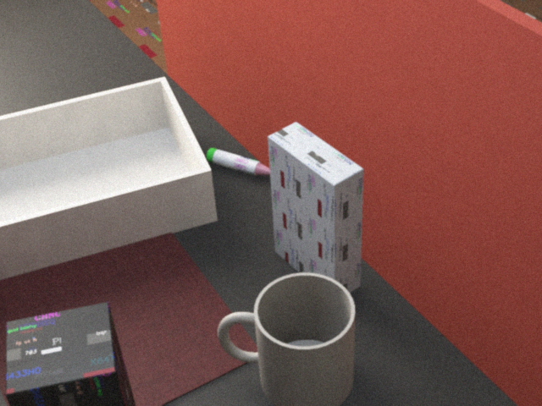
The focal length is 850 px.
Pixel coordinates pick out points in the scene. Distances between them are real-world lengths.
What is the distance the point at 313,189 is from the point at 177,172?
284mm

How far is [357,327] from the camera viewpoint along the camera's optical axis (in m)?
0.84

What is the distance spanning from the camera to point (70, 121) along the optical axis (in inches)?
41.18

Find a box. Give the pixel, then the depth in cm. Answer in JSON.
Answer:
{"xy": [316, 205], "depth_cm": 80.5}

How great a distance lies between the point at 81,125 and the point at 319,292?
433mm

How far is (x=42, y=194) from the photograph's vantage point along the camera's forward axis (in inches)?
39.95

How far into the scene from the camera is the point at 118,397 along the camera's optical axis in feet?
1.89

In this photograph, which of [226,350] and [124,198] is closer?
[226,350]

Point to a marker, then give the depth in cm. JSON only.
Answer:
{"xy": [236, 162], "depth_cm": 102.2}

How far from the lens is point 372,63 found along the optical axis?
1.19m

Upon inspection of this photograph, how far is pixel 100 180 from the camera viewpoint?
40.49 inches

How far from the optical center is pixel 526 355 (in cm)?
115.9

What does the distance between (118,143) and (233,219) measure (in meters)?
0.21

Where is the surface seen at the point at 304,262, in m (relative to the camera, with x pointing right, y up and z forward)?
(0.035, -0.062, 0.880)

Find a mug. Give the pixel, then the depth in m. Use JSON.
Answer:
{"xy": [301, 324], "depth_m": 0.813}

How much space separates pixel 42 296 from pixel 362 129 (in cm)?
58.9

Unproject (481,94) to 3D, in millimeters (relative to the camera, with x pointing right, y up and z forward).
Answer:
(252, 130, 1019)

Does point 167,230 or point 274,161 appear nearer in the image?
point 274,161

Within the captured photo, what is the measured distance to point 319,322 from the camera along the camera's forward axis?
2.648ft
